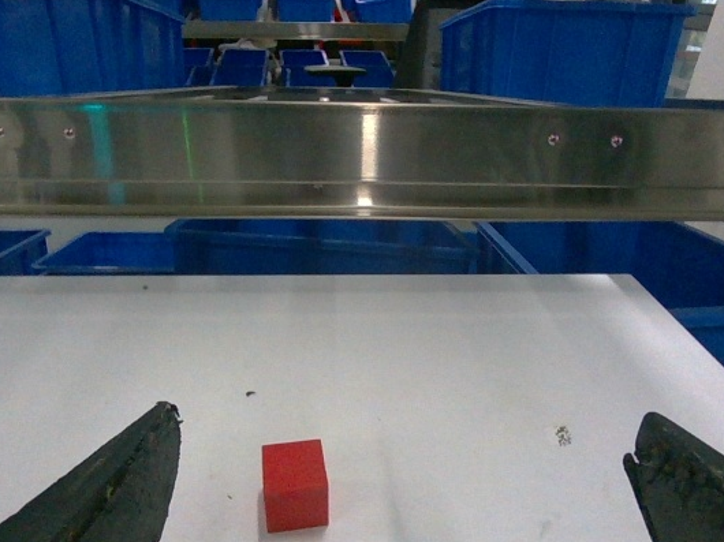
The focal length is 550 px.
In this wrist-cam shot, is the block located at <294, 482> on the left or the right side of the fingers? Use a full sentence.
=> In this image, the block located at <294, 482> sits on the gripper's left.
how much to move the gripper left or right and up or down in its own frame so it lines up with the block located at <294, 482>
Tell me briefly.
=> Move the gripper 0.044 m left and 0.158 m down.
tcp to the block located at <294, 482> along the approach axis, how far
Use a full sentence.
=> The remaining forward travel before the fingers are even with the block located at <294, 482> is 0.128 m.
